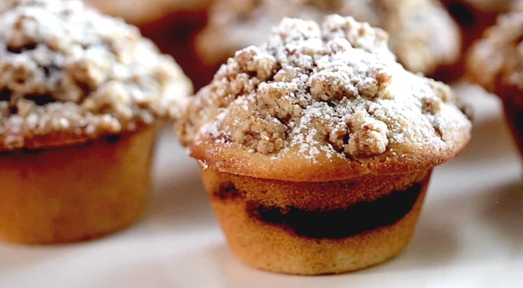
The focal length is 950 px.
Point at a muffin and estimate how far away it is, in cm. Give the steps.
Location: (319, 147)
Opposite edges: (206, 188), (453, 96)
Size in pixels = sqrt((453 - 206)^2 + (188 - 96)^2) = 264 px
Physical size ≈ 7.3 cm
Depth = focal length * physical size / size in pixels = 950 * 7.3 / 264 = 26.3 cm
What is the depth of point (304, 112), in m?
0.254
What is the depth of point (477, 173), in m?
0.332
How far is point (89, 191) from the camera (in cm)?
30.5
